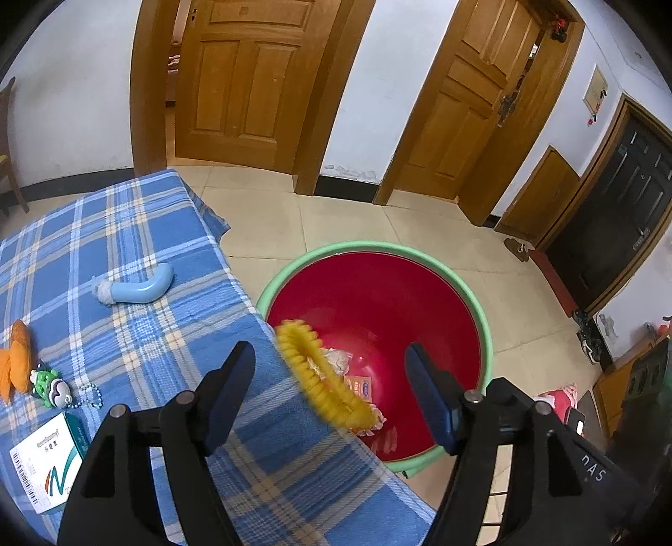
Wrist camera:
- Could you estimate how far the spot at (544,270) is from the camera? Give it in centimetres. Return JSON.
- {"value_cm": 166.8}
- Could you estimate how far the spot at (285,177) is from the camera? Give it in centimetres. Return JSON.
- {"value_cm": 139.4}
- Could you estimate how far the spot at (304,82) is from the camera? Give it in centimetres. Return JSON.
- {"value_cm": 101.7}
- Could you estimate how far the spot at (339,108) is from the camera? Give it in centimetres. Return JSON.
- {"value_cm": 98.4}
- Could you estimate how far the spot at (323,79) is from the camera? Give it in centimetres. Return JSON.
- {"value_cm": 90.7}
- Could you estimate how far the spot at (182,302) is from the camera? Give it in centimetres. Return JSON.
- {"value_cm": 17.2}
